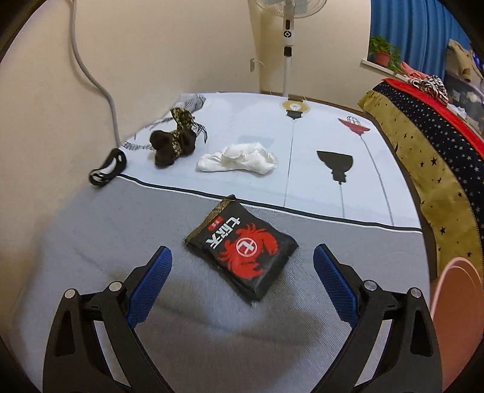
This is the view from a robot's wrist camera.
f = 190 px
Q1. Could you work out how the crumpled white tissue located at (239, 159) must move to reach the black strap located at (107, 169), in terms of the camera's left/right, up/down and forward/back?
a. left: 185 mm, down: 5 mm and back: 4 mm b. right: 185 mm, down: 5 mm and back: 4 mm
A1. a

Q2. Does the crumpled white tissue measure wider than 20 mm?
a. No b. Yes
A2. b

